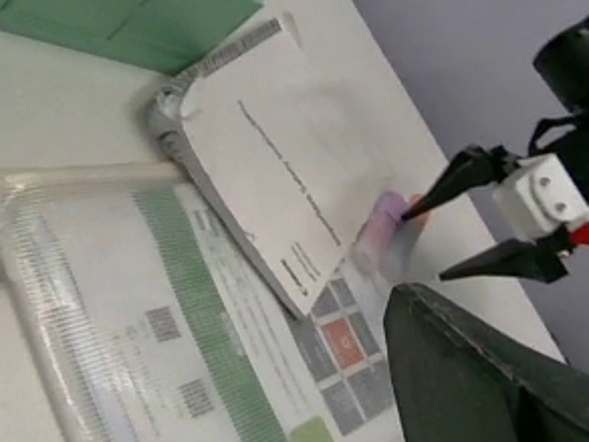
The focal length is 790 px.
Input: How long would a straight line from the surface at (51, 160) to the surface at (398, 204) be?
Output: 354 mm
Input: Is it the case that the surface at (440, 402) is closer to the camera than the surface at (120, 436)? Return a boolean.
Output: true
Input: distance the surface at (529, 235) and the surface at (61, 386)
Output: 328 mm
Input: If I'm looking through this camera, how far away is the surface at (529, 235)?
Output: 551 mm
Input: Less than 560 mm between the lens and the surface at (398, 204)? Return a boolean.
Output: false
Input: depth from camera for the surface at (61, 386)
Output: 377 mm
